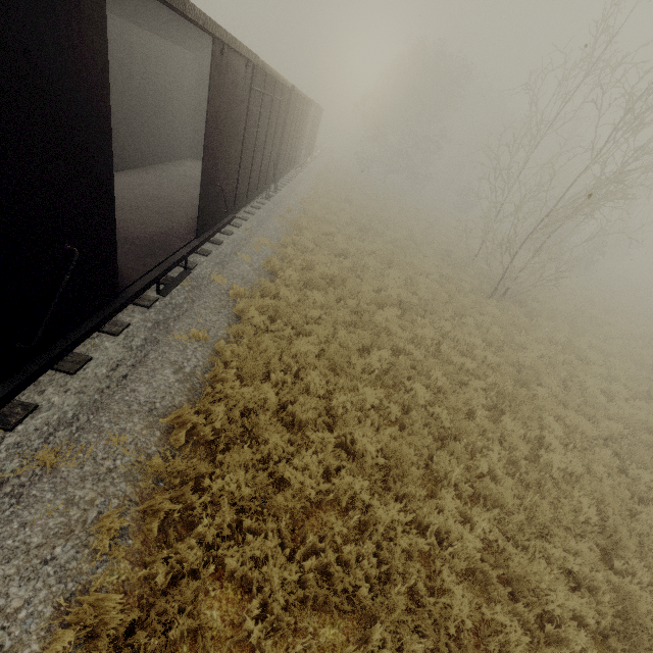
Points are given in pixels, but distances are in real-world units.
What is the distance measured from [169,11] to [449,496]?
1081 cm

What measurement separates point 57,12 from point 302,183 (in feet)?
74.8

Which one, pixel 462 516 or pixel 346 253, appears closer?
pixel 462 516

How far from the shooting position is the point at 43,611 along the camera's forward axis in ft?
9.55

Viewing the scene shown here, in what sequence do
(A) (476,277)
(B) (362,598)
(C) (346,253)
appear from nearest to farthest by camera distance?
(B) (362,598) → (C) (346,253) → (A) (476,277)

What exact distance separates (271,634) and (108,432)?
3.01m

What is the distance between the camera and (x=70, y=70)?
2805 mm

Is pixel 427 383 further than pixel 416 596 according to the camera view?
Yes

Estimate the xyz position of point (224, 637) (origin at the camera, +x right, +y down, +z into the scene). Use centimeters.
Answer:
(-108, 330, 347)

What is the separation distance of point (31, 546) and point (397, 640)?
404cm

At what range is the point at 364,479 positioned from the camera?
5.24 metres

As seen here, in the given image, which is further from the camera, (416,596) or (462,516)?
(462,516)

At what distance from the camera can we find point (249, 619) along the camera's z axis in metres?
3.41

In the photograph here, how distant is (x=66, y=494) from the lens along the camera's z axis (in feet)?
12.0

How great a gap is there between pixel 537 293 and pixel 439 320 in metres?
9.80

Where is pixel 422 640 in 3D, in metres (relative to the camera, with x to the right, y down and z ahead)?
(1.02, 3.32, 3.45)

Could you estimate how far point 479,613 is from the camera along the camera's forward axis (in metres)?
4.36

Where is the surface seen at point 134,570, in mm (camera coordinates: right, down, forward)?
(-2100, 2668, 3564)

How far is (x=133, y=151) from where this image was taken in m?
9.47

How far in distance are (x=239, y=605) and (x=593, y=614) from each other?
4.75 m

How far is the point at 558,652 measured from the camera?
415 cm

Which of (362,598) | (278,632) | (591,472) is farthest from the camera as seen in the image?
(591,472)

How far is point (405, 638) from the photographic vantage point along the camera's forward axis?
3.72 meters
